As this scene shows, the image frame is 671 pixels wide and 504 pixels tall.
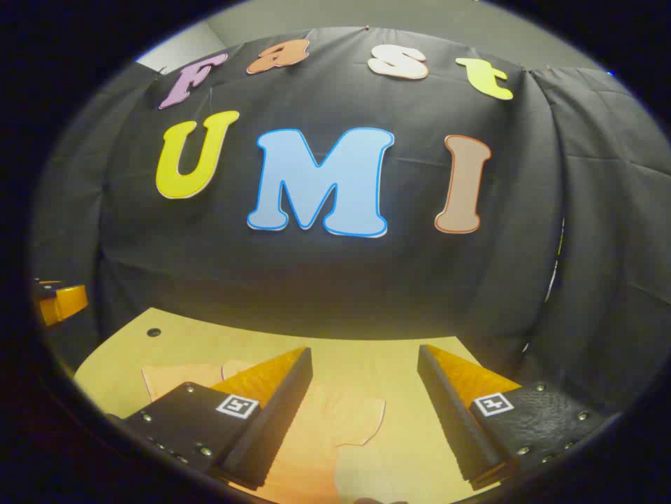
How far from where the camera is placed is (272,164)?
1.806 ft

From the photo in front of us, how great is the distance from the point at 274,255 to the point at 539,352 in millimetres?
916

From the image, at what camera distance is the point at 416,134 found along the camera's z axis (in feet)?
1.762

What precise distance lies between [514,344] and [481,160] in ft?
2.477

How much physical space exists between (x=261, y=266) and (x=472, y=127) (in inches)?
32.55

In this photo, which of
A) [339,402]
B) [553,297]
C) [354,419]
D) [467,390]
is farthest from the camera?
[553,297]

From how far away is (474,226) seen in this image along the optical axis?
0.571 m

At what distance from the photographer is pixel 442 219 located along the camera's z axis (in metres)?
0.570

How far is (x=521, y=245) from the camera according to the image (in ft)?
1.815

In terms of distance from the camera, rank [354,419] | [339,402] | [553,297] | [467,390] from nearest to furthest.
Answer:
[467,390]
[354,419]
[339,402]
[553,297]

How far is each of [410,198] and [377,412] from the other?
1.974 feet

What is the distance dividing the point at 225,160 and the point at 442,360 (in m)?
0.701

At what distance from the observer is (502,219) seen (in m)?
0.558

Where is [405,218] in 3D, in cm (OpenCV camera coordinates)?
(18.7, -10.3, 57.4)

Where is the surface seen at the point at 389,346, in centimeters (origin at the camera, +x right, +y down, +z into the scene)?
(16.0, 33.0, 61.8)

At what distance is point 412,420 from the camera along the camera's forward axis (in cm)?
31.2

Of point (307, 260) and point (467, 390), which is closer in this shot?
point (467, 390)

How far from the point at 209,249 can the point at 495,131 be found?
1029 millimetres

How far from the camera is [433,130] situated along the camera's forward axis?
533 mm

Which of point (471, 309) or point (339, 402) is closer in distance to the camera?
point (339, 402)

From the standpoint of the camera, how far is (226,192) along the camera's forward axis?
0.561 meters

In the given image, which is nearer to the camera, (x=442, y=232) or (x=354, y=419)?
(x=354, y=419)

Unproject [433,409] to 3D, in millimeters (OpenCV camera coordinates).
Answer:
(196, 391, 335)
